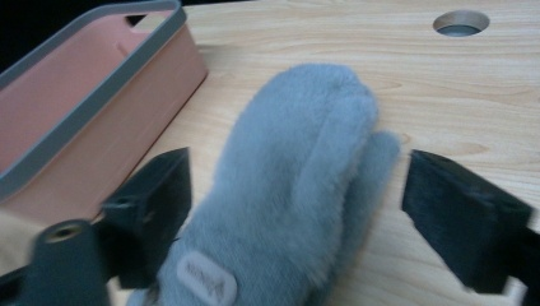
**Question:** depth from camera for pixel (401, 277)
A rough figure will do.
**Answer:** 17 centimeters.

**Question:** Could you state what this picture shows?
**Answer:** The picture shows a soft, fuzzy grey fabric item between two dark gripper fingers, with a pink, grey-rimmed container nearby.

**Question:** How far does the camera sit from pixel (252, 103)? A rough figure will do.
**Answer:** 21 centimeters.

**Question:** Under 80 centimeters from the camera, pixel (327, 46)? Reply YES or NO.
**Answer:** YES.

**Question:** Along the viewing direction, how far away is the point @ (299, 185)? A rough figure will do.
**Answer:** 16 centimeters.

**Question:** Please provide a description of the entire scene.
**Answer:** A fuzzy grey fabric item with a pale oval label lies on a light wood-grain surface, between the dark jaws of a gripper. A pink container with a grey rim stands at the upper left. A round hole is visible in the surface near the upper right.

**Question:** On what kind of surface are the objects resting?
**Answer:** A light wood-grain tabletop.

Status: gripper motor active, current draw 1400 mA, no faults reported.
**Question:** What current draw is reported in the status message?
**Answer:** 1400 mA.

